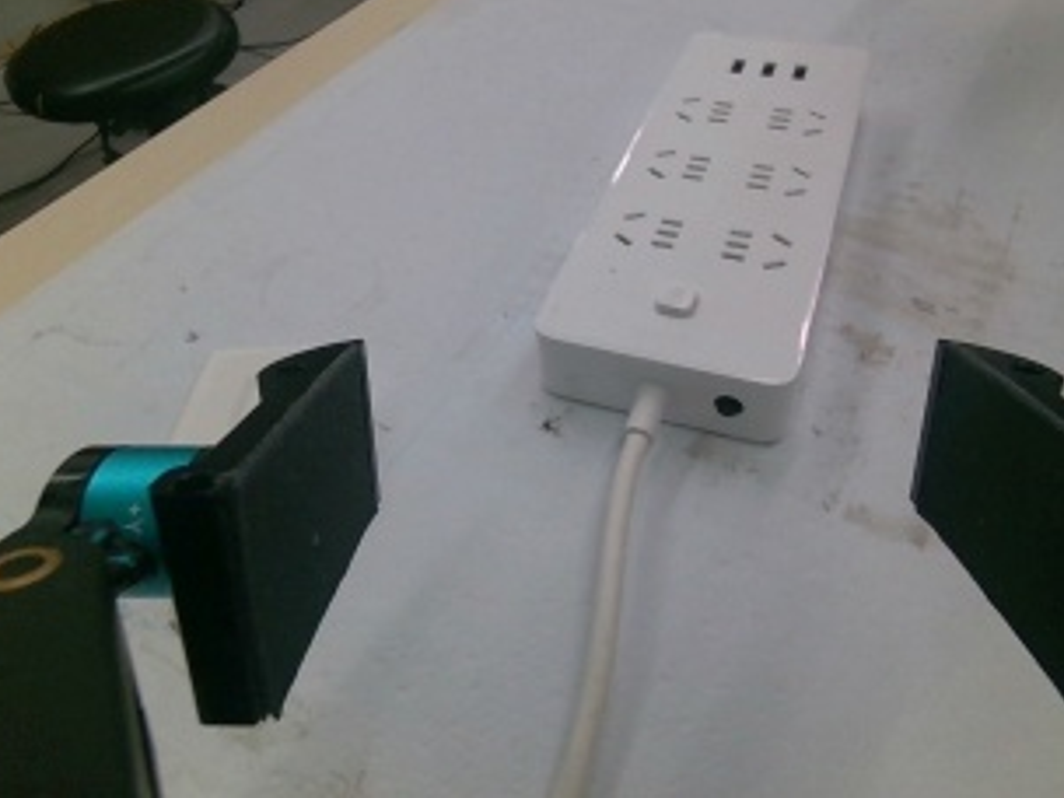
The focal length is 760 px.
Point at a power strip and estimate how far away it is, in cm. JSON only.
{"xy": [684, 295], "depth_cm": 24.9}
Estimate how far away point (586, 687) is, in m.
0.19
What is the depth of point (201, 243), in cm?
34.2
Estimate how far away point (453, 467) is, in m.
0.25
